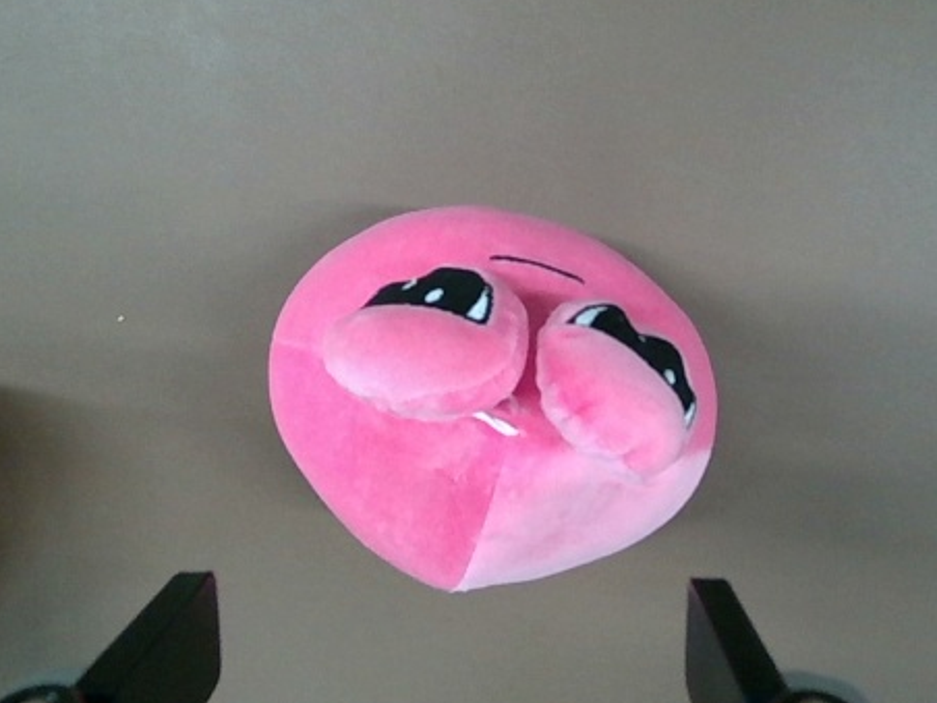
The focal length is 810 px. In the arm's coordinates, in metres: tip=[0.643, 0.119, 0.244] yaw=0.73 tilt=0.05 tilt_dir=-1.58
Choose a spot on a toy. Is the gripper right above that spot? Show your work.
Toy: pixel (494, 397)
Spot straight below the gripper: (490, 441)
Gap right in the picture ≈ 0.004 m
Gap up in the picture ≈ 0.025 m
Picture right, in the arm's axes = (cos(yaw), sin(yaw)) = (cos(0.73), sin(0.73)) = (0.745, 0.667)
Picture up, in the arm's axes = (-sin(yaw), cos(yaw)) = (-0.667, 0.745)
Move = gap right · picture right + gap up · picture up = 0.004 · (0.745, 0.667) + 0.025 · (-0.667, 0.745) = (-0.014, 0.021) m
New position = tip + move = (0.643, 0.119) + (-0.014, 0.021) = (0.629, 0.140) m
Length of the move = √((-0.014)² + 0.021²) = 0.025 m
Lined up (within 0.02 m)? 0.025 ≥ 0.02, so no
